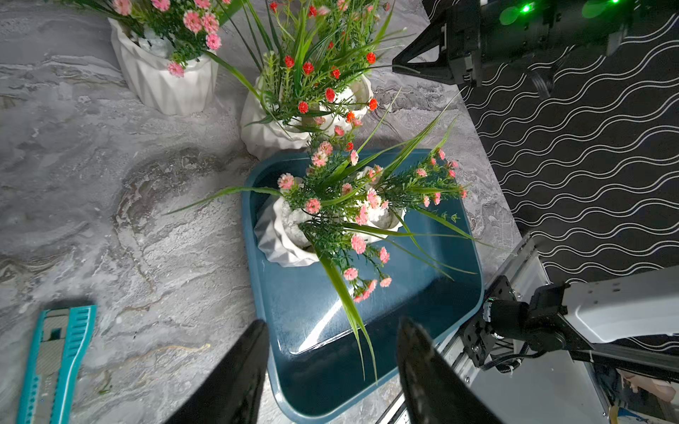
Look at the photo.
Operator: Estimate depth: the spot at pixel (323, 196). Report lengths in millimetres.
Robot: 196 millimeters
Operator: Tell me if the spot at pixel (106, 369) is nearer to the camera than 100 millimeters. Yes or no?
Robot: No
Operator: Measure the spot at pixel (575, 107) to the spot at pixel (323, 196), straight line. Report lengths in millimetres.
Robot: 638 millimeters
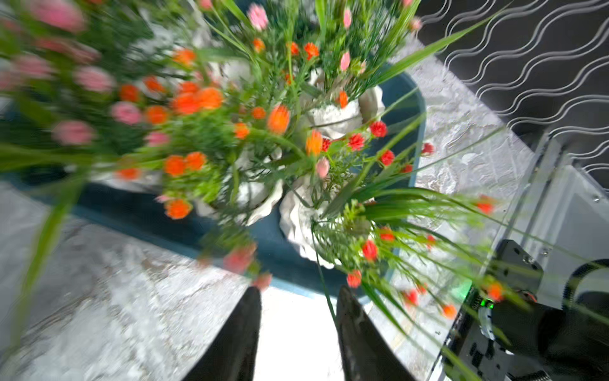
Operator: Estimate depth: the spot at pixel (452, 188). Report lengths in millimetres.
Robot: 314 millimeters
Operator: Tell me if the spot at pixel (148, 250) is nearer to the camera than 100 millimeters. Yes or no?
Robot: No
Operator: Measure the spot at pixel (148, 250) to the spot at pixel (155, 277), straight line. Report lengths in millimetres.
Robot: 28 millimeters
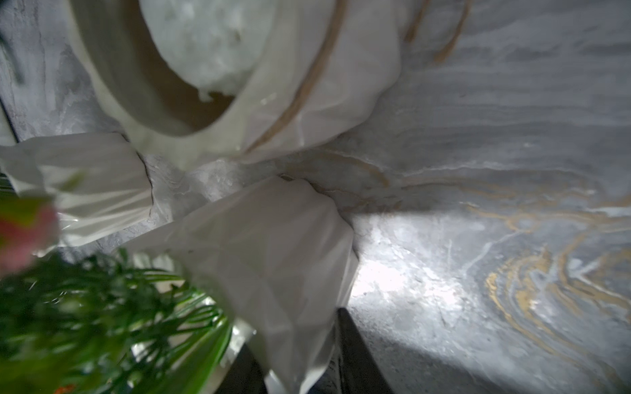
Operator: Estimate depth: the spot at pixel (419, 195). Report lengths in millimetres.
Robot: 106 millimeters
Operator: Tell me if the spot at pixel (433, 37) is nearer to the camera than 200 millimeters. Yes or no?
Robot: Yes
Operator: Measure the spot at pixel (433, 37) to the spot at pixel (555, 337), straight line. Report lengths in millimetres.
Robot: 126 millimeters
